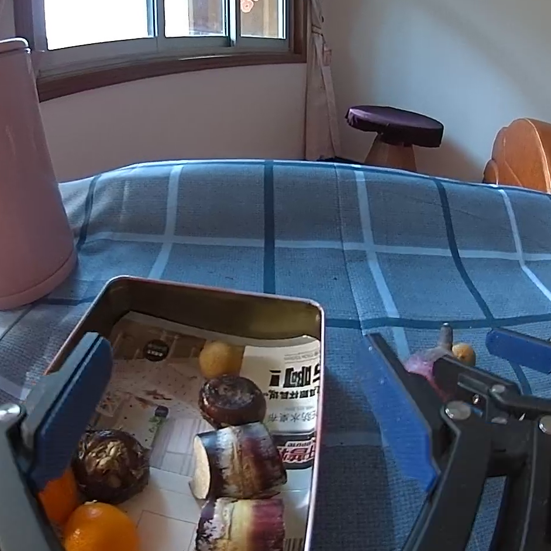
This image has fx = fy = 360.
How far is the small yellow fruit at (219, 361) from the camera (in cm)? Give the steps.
True size ≈ 2.8 cm
Endpoints: (197, 357), (241, 365)
Size in pixels = √((241 - 197)² + (365 - 357)²) = 45 px
Distance from the camera = focal length × true size / size in pixels = 360 × 2.8 / 45 = 22.4 cm
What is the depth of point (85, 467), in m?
0.141
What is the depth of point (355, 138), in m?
2.324
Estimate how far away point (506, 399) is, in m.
0.106
